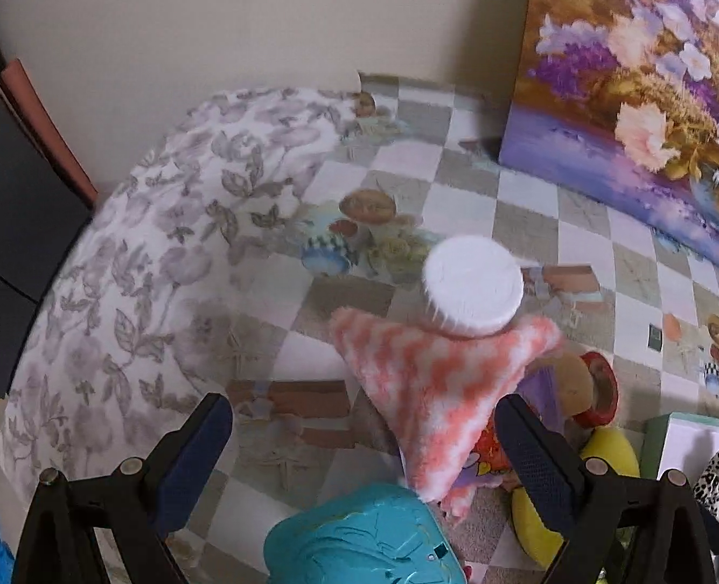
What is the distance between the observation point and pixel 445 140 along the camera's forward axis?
34.6 cm

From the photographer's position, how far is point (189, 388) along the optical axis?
0.239m

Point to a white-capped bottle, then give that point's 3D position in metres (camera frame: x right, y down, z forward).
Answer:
(473, 293), at (0.052, 0.000, 0.146)

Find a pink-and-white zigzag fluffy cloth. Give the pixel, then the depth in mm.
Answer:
(430, 393), 137 mm

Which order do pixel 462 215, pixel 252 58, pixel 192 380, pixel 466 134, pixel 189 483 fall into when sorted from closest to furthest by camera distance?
1. pixel 189 483
2. pixel 192 380
3. pixel 462 215
4. pixel 466 134
5. pixel 252 58

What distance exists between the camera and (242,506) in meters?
0.194

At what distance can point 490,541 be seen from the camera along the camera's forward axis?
17.0 centimetres

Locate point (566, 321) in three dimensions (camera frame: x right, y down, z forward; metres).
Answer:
(0.174, 0.023, 0.238)

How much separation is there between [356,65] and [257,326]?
0.374m

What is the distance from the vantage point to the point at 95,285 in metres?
0.300

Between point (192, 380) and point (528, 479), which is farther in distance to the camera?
point (192, 380)

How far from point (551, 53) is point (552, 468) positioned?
0.336 m

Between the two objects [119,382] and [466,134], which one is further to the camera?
[466,134]

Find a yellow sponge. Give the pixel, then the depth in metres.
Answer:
(615, 446), 0.154 metres

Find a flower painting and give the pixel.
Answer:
(659, 96)

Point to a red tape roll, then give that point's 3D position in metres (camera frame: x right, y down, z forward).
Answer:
(602, 390), at (0.193, 0.076, 0.202)

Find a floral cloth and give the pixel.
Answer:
(147, 258)

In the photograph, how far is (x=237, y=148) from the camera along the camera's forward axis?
14.72 inches

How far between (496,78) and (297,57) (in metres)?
0.284

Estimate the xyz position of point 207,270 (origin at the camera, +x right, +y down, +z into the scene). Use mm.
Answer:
(-145, -22, 290)

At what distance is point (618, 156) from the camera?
24.7cm

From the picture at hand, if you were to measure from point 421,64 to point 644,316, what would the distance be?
39.5cm

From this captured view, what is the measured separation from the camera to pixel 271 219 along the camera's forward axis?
0.311 m
